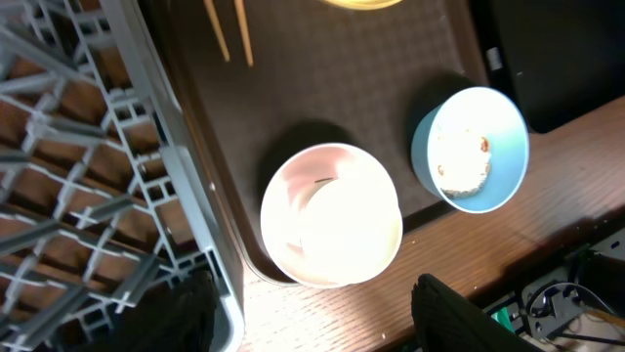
pixel (x=51, y=268) z distance from camera: 24.3 cm
depth to pixel (x=534, y=59): 37.5 cm
pixel (x=495, y=125) z-depth: 33.2 cm
pixel (x=386, y=156) camera depth: 32.4 cm
